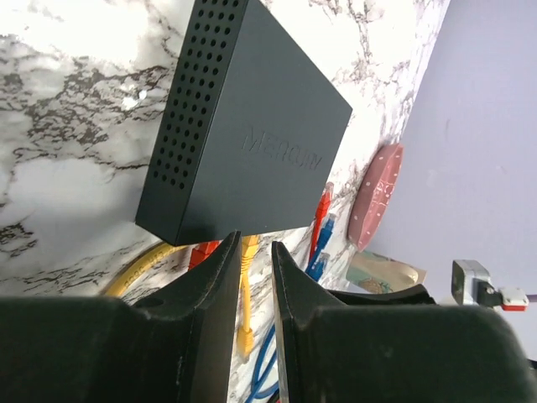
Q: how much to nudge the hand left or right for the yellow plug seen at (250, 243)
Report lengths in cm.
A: Left by 0.6 cm.
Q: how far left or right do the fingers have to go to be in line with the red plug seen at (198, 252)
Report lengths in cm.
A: Left by 3.2 cm.
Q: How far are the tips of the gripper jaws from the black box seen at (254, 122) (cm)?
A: 5.6 cm.
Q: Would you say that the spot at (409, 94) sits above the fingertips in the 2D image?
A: Yes.
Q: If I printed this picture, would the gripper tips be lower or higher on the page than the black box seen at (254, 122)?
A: Lower.
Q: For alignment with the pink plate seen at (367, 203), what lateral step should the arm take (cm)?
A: Right by 15.0 cm.
